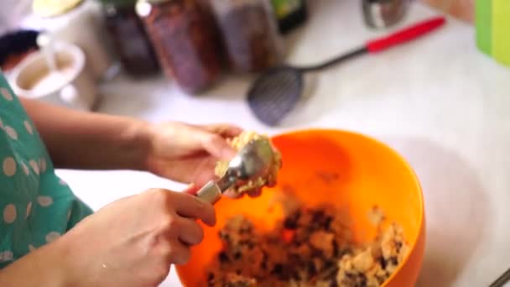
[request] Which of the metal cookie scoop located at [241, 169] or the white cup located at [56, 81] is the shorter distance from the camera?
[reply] the metal cookie scoop
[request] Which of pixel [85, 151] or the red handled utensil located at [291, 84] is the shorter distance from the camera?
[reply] pixel [85, 151]
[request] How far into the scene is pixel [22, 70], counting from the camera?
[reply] about 126.8 cm
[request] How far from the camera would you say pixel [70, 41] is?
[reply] about 131.3 cm
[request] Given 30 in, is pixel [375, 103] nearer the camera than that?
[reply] no
